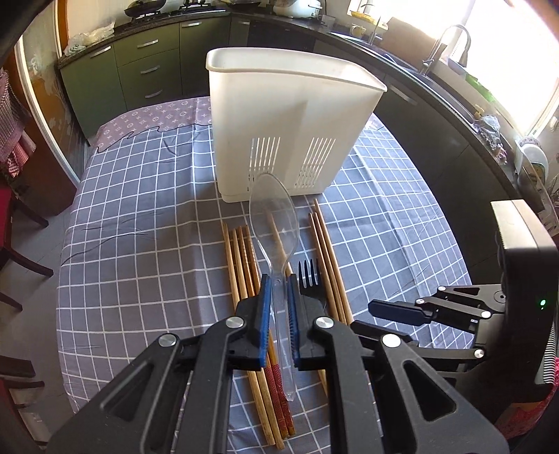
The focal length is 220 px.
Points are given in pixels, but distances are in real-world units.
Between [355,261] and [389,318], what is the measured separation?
0.087m

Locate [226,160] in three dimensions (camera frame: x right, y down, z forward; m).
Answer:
(-0.045, -0.060, 0.177)

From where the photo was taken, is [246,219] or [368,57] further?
[368,57]

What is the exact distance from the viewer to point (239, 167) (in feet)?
0.622

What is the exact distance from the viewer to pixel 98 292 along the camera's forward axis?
165 mm

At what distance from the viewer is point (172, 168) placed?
253mm

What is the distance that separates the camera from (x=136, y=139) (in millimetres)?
271

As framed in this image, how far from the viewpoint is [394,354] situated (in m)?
0.055

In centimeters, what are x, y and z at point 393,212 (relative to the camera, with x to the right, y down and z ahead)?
(16.8, -2.4, 28.1)

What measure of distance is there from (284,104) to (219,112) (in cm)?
4.7

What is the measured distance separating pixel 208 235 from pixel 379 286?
0.657 feet

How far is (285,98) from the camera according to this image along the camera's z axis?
0.430ft

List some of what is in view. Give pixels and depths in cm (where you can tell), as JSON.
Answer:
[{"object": "white slotted caddy", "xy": [290, 119], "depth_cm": 15.0}, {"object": "checked tablecloth", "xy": [140, 217], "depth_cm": 21.4}, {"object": "clear plastic spoon", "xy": [274, 224]}]

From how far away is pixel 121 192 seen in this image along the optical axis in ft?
0.737

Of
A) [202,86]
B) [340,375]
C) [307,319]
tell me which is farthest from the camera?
[202,86]

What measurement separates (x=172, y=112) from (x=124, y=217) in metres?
0.221

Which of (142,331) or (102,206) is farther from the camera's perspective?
(102,206)

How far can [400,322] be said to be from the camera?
14.7 centimetres
